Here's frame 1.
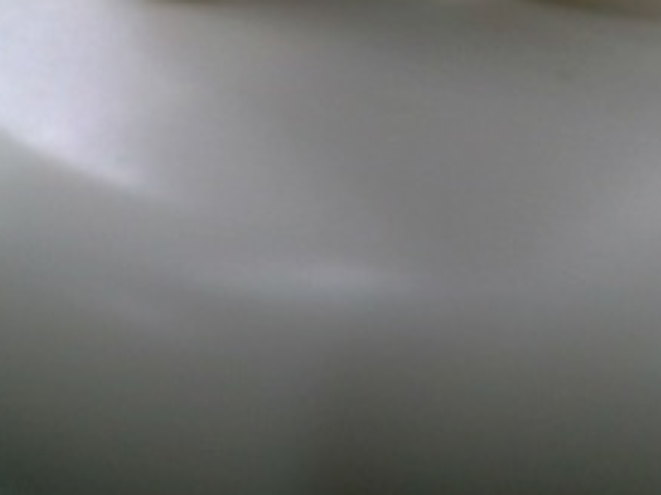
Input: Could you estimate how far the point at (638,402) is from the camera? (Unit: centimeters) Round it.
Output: 4
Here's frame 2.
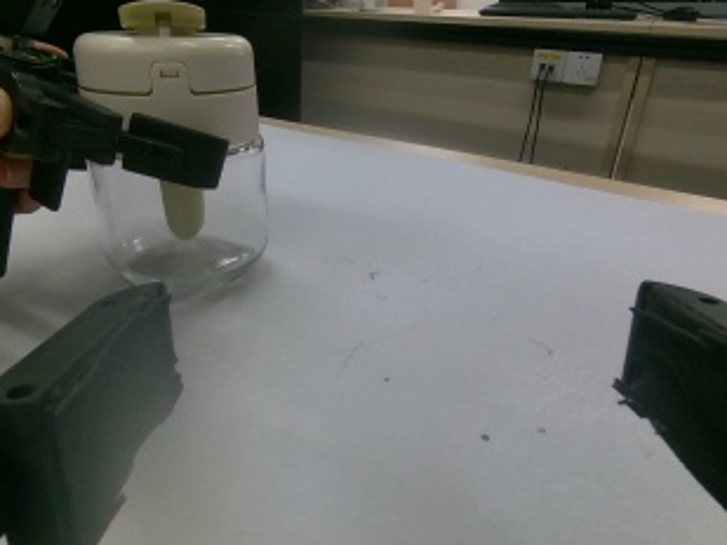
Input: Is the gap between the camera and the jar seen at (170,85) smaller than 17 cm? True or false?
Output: False
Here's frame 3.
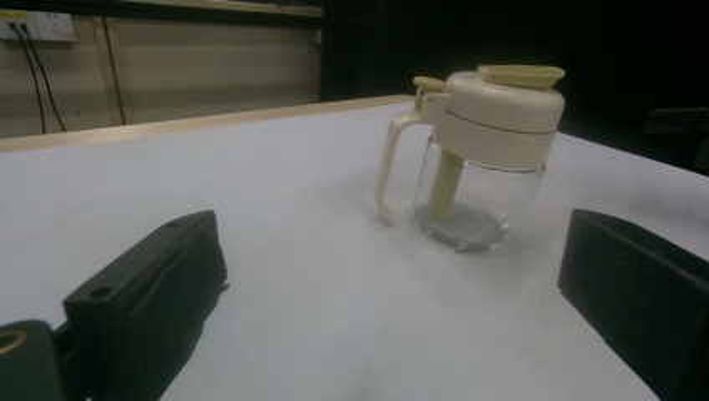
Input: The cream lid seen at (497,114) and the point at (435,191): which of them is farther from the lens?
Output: point at (435,191)
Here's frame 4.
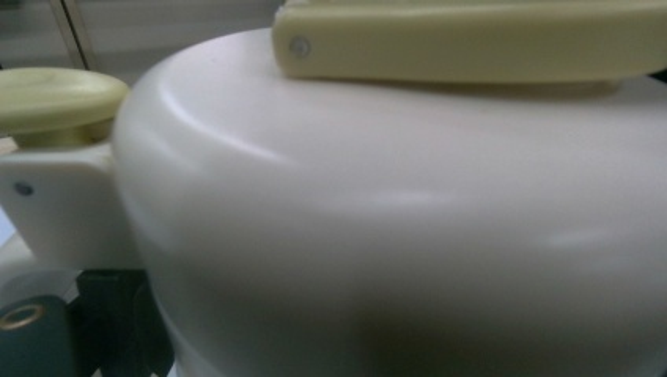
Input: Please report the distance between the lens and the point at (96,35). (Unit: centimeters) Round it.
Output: 112
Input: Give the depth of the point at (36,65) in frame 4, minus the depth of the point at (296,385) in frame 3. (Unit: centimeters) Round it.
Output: 90
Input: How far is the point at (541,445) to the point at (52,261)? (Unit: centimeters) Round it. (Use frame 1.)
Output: 3
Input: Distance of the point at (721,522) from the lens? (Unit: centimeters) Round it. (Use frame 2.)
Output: 16
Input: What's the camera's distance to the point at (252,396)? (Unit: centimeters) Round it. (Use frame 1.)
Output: 4
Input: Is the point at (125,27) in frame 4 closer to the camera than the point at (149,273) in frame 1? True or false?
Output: False
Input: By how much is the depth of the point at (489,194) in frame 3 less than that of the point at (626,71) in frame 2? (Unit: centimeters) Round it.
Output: 108
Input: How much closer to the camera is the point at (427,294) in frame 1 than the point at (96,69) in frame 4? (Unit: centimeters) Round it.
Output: 113
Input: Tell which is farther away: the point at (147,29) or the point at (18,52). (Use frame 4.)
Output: point at (147,29)
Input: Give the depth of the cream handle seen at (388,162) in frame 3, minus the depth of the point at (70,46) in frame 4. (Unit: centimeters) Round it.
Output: -82
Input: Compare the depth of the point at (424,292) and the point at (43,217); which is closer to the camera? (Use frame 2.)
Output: point at (424,292)
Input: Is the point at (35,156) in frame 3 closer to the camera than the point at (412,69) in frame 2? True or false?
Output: True
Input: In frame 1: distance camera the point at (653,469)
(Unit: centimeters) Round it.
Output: 4
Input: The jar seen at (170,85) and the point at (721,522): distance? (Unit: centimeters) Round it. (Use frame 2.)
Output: 25
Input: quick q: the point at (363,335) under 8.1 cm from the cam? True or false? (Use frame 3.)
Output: False
